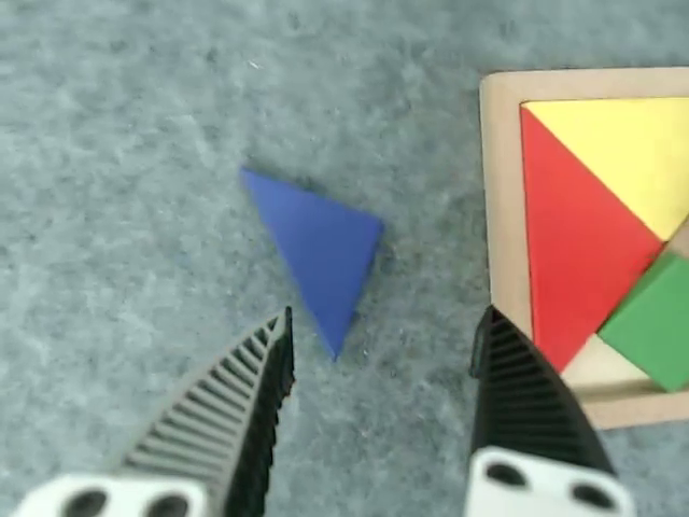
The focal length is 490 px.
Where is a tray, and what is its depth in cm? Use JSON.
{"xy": [496, 217], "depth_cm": 16.1}
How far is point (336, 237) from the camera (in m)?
0.151
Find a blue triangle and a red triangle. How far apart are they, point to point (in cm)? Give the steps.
Blue triangle: pixel (317, 243), depth ≈ 15.1 cm
Red triangle: pixel (571, 260), depth ≈ 16.3 cm
Difference in the image plane ≈ 8.4 cm
Depth difference = 16.3 - 15.1 = 1.2 cm
Total distance = √(difference in the image plane² + depth difference²) = √(8.4² + 1.2²) = 8.5 cm
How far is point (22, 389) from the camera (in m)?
0.150
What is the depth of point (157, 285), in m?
0.154
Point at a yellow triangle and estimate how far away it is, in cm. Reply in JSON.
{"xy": [624, 151], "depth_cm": 16.5}
